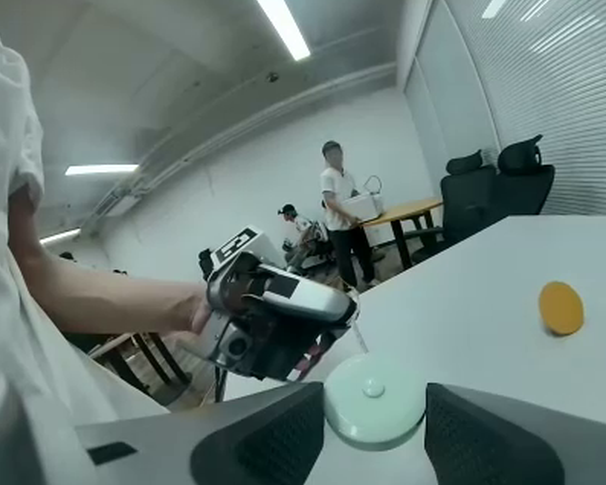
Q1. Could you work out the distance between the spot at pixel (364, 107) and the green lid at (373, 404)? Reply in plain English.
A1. My estimate is 436.6 centimetres.

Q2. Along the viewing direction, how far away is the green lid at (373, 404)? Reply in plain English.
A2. The depth is 8.4 centimetres.

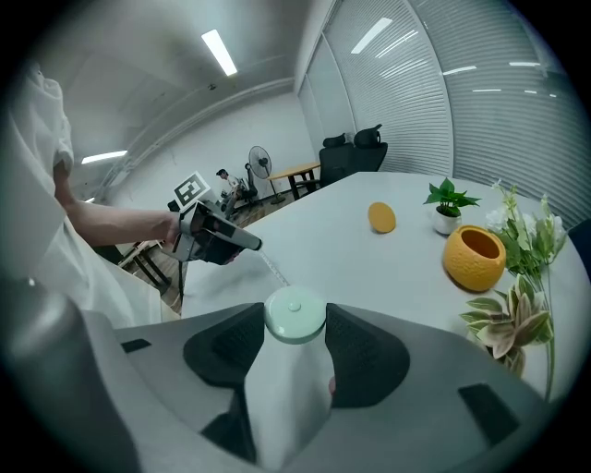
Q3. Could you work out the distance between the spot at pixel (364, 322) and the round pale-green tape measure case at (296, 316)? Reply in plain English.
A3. My estimate is 5.2 centimetres.

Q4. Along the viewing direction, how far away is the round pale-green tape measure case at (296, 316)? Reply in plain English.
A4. The depth is 9.7 centimetres.

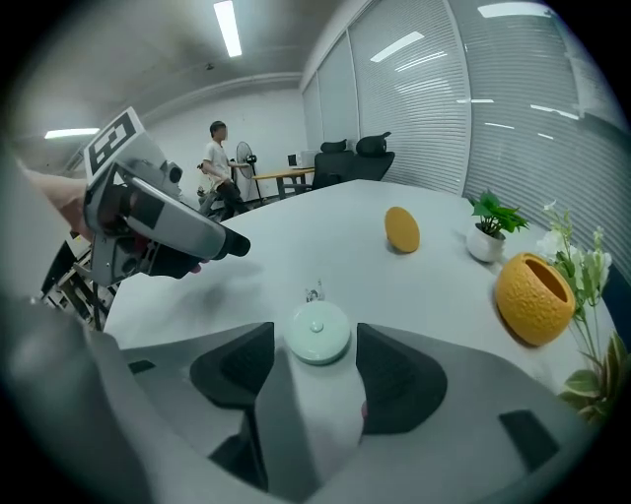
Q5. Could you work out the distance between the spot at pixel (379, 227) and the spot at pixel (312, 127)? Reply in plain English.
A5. My estimate is 343.3 centimetres.

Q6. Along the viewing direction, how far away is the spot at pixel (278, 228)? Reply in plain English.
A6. The depth is 30.2 centimetres.

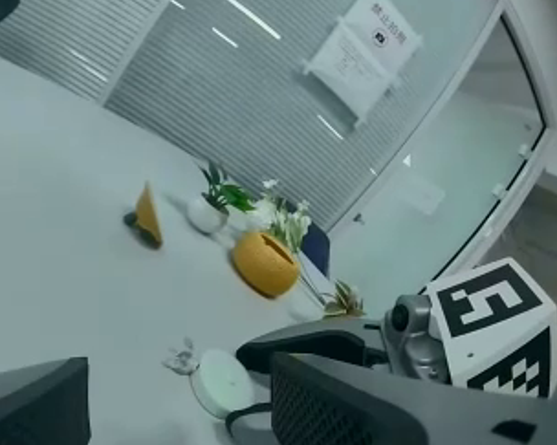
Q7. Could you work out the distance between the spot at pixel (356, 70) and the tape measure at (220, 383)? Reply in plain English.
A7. My estimate is 118.2 centimetres.

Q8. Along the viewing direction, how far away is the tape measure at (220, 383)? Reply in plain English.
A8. The depth is 17.5 centimetres.

